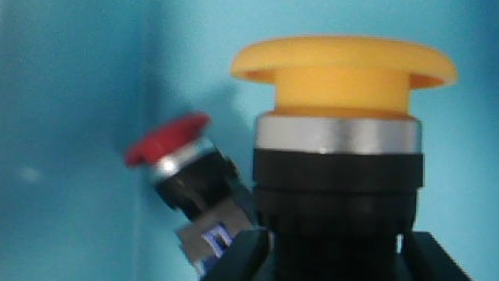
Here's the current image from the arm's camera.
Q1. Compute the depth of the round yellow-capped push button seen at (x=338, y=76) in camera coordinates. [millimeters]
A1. 95

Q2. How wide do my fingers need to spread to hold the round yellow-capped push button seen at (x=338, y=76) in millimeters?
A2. 13

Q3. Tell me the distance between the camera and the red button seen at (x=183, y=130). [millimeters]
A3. 222

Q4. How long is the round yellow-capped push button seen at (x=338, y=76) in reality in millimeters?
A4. 42

